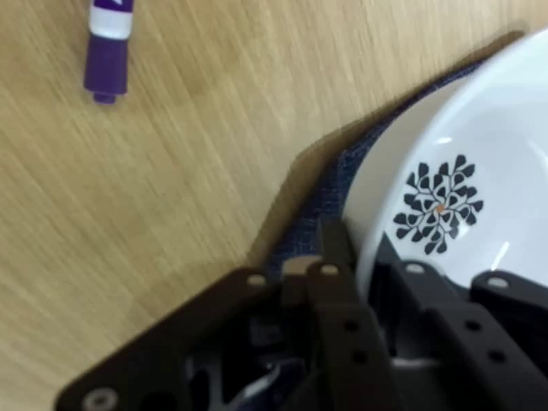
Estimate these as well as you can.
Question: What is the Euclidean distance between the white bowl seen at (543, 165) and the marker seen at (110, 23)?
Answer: As the crow flies, the white bowl seen at (543, 165) to the marker seen at (110, 23) is 180 mm.

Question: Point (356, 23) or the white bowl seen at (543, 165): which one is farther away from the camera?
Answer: Of point (356, 23) and the white bowl seen at (543, 165), the one with the larger depth is point (356, 23).

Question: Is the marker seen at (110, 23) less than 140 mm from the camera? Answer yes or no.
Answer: No

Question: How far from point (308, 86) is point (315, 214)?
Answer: The distance of point (315, 214) from point (308, 86) is about 74 mm.

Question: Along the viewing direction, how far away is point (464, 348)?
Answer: From the viewpoint of this photo, point (464, 348) is 94 mm away.

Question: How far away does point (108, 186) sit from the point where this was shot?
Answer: Point (108, 186) appears at a camera distance of 246 mm.

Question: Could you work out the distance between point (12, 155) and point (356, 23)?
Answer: The vector from point (12, 155) to point (356, 23) has a length of 182 mm.

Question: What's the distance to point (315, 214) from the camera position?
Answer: From where the picture was taken, point (315, 214) is about 295 mm away.

